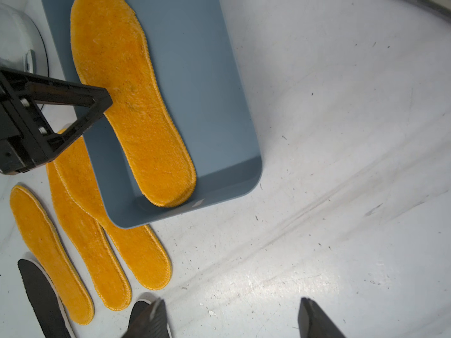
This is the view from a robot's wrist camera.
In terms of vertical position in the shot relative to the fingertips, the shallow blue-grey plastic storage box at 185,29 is further up.
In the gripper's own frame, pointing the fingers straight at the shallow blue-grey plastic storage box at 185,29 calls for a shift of 52 mm left and 128 mm up.
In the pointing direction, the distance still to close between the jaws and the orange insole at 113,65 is 190 mm.
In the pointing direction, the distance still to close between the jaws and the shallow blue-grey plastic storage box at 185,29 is 204 mm.
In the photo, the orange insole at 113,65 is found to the left of the gripper.
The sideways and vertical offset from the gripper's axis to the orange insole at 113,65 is 127 mm left and 97 mm up.
